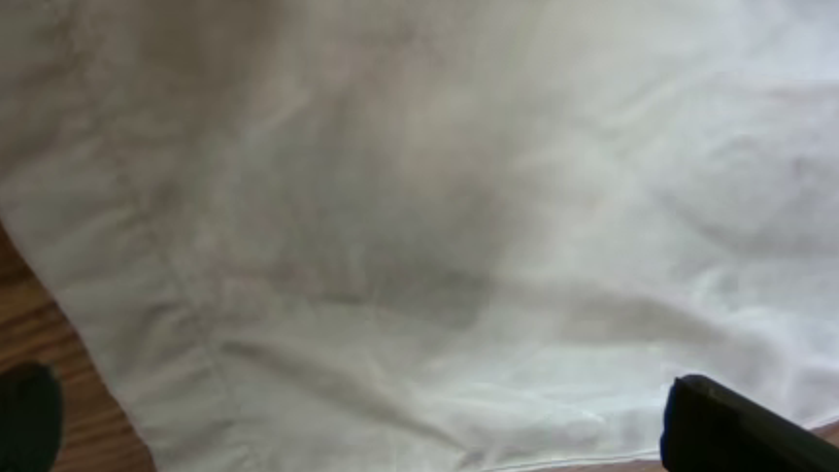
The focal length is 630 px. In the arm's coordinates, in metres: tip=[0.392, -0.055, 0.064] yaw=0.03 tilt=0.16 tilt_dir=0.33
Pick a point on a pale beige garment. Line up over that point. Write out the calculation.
Pale beige garment: at (470, 115)
Where the gripper would land: (322, 192)
Gap right in the picture ≈ 0.038 m
Gap up in the picture ≈ 0.020 m
Picture right, in the arm's axes = (cos(yaw), sin(yaw)) = (cos(0.03), sin(0.03)) = (1.000, 0.030)
Picture up, in the arm's axes = (-sin(yaw), cos(yaw)) = (-0.030, 1.000)
Move = gap right × picture right + gap up × picture up = 0.038 × (1.000, 0.030) + 0.020 × (-0.030, 1.000) = (0.037, 0.021) m
Goal = tip + move = (0.392, -0.055) + (0.037, 0.021) = (0.429, -0.034) m
Distance to move = √(0.037² + 0.021²) = 0.043 m
Lined up already (within 0.02 m)? 0.043 ≥ 0.02, so no
